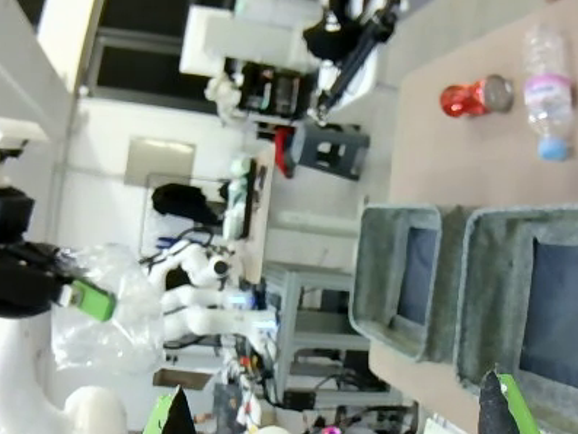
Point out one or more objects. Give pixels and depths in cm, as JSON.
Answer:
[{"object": "bottle", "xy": [543, 99], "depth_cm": 56.1}, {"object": "crushed red can", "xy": [475, 96], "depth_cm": 69.0}]

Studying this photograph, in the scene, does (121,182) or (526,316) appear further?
(121,182)

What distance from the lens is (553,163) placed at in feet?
1.949

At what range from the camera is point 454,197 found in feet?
2.666

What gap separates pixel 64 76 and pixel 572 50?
18.258 ft

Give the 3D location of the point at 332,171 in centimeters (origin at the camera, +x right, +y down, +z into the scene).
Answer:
(30.3, -32.3, 372.6)

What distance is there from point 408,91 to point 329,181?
3.240 metres

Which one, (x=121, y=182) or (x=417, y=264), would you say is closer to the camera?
(x=417, y=264)

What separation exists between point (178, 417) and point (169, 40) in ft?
19.664

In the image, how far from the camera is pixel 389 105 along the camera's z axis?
3.493 m

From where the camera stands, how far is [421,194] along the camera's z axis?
920 millimetres

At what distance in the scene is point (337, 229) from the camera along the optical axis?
3.029 meters

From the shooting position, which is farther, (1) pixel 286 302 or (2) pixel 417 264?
(1) pixel 286 302

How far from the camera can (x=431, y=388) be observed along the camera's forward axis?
0.795 meters

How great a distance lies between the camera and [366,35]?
5.297 feet

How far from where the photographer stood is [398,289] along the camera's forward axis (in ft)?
3.089

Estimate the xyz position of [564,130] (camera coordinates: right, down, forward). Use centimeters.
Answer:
(32.3, -10.8, 56.9)

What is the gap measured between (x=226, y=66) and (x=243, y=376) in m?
3.383
